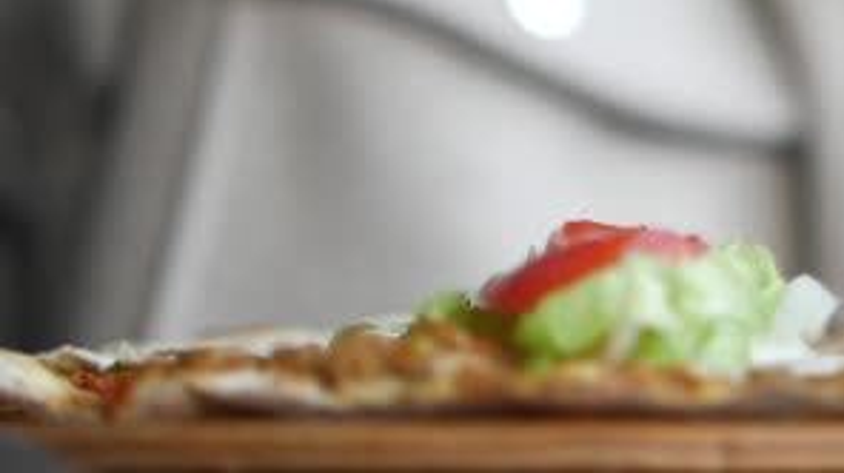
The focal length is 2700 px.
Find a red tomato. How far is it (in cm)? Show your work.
Location: (583, 260)
Edges: (483, 292), (700, 237)
Size in pixels = sqrt((700 - 483)^2 + (292 - 237)^2) = 224 px
True size ≈ 4.0 cm
Depth = focal length * true size / size in pixels = 2700 * 4.0 / 224 = 48.2 cm
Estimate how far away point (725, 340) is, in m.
0.474
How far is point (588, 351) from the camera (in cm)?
46.3
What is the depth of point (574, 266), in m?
0.480
